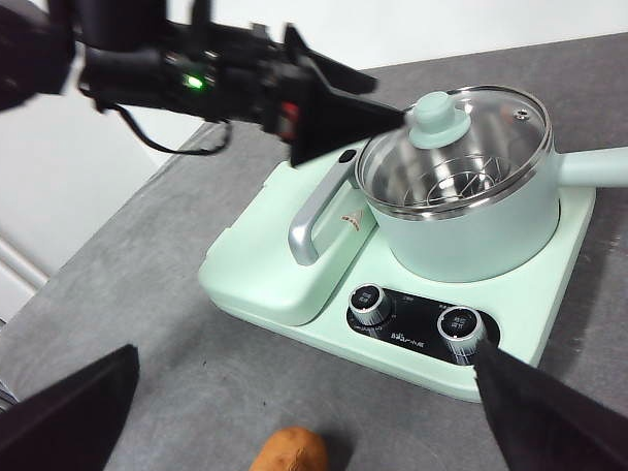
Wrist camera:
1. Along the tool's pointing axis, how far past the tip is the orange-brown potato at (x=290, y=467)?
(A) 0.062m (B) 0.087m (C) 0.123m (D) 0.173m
(D)
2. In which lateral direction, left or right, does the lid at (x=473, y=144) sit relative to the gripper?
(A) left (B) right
(B)
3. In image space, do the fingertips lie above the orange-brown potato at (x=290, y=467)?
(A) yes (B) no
(A)
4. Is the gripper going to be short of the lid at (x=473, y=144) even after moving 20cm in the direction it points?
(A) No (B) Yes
(B)
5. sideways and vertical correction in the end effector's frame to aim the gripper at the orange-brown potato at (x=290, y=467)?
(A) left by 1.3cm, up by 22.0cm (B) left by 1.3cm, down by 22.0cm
(B)
